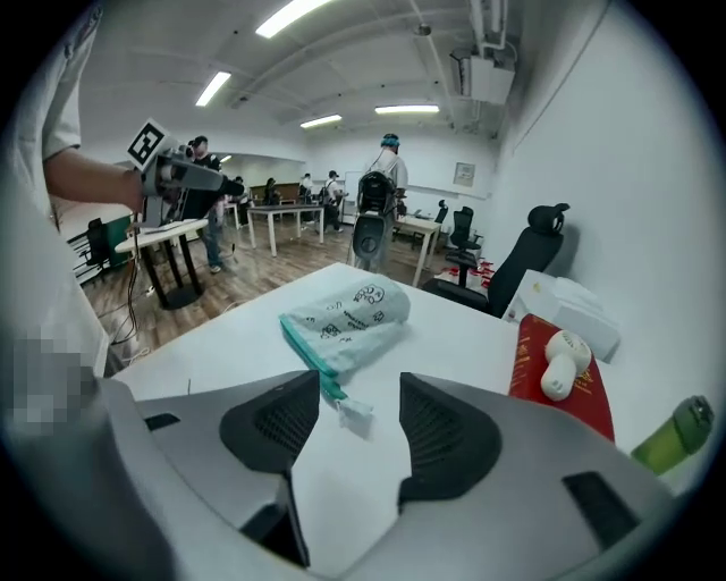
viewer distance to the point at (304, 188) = 529.7 cm.
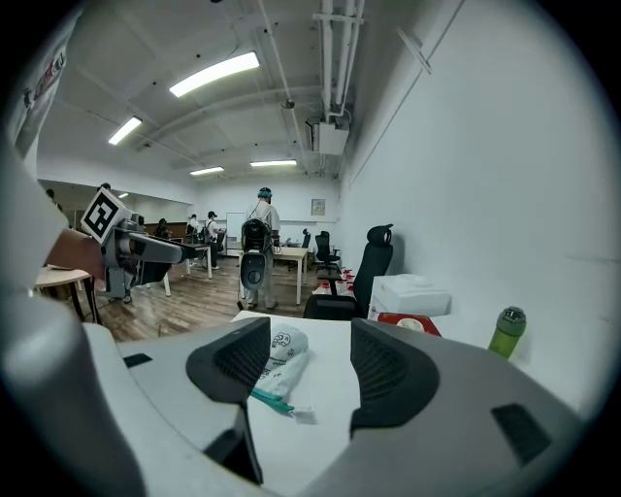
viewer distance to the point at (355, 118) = 219.7 cm.
